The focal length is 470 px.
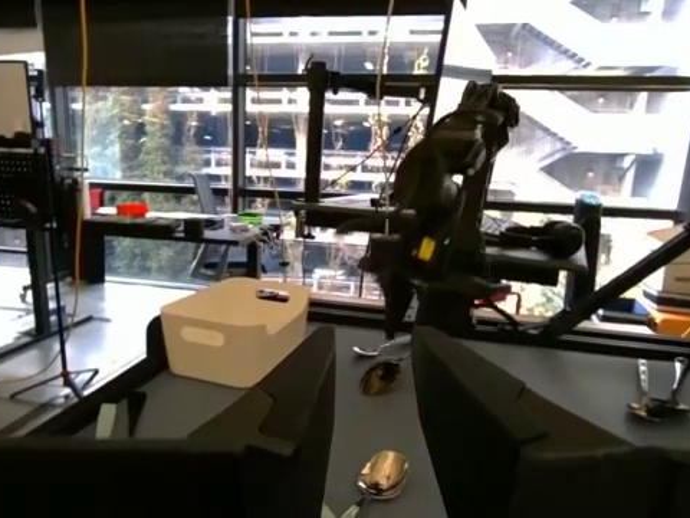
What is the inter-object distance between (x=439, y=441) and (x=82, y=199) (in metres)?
2.446

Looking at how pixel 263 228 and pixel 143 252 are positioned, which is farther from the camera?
pixel 143 252

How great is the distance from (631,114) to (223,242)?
278.9 centimetres

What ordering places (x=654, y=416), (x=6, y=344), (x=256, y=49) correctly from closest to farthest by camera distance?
(x=654, y=416) → (x=6, y=344) → (x=256, y=49)

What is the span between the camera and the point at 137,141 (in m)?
3.453

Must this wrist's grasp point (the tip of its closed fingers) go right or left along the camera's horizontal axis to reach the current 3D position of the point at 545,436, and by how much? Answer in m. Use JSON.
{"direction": "right", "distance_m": 0.019}

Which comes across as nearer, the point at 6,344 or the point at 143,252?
the point at 6,344

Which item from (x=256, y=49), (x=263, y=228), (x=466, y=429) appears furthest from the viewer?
(x=256, y=49)

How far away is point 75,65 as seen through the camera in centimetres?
337.5

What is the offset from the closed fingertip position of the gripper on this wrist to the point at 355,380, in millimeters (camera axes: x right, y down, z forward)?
(6, 129, 462)

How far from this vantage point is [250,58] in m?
3.269

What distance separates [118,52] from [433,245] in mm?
3614

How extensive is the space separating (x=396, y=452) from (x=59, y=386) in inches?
92.18

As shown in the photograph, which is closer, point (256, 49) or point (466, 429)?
point (466, 429)

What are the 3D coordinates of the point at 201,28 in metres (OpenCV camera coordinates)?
(-1.001, -1.610, 3.214)

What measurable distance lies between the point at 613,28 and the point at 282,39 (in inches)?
85.55

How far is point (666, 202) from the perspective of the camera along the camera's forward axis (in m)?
3.179

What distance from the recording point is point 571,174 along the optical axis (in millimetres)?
3257

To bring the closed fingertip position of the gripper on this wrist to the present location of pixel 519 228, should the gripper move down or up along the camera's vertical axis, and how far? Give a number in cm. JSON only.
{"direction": "up", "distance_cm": 10.1}

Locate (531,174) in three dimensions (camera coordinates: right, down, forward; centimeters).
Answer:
(129.9, -58.8, 330.1)

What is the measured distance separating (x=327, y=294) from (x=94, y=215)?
1.953 meters

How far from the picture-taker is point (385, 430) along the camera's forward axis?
464 millimetres

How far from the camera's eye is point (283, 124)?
3.364 meters

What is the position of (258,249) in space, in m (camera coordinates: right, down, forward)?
(-0.447, -0.047, 2.372)

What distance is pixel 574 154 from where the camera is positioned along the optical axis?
3.231 m

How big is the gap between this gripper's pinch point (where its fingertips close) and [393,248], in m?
0.433

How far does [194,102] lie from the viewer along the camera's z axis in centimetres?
335.7
